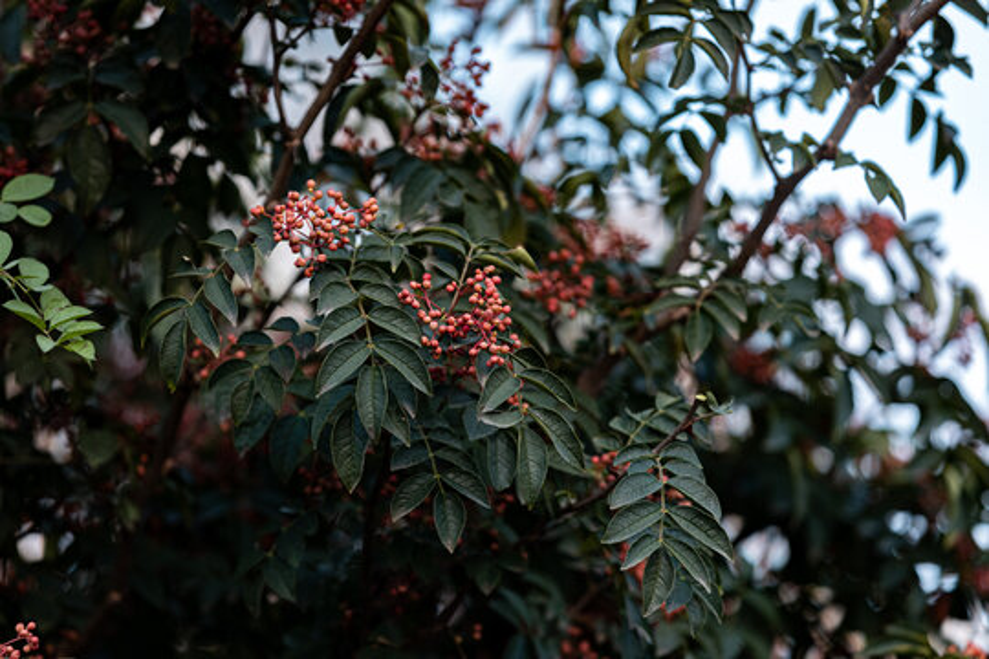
Input: What is the true 3D distance from the bunch of peppercorns at pixel (317, 224) to the dark green leaf at pixel (530, 465)? Reply in plain English.
Output: Approximately 14.3 cm.
Input: Width of the green leaf at pixel (88, 165) please. Reply in plain English.
Output: It measures about 2.4 cm.
Input: how wide is the bunch of peppercorns at pixel (317, 224), more than 8 cm?
Output: No
Input: What's the depth of the green leaf at pixel (88, 165) in this frame? Reply in plain English.
Output: About 87.8 cm from the camera.
Input: What's the real length of the dark green leaf at pixel (530, 465), longest dimension? Reply in plain English.
Output: About 3.2 cm, I think.
Input: What is the length of the green leaf at pixel (88, 165) at its widest or tallest, whichever is longer? Reply in plain English.
Output: 4.3 cm.
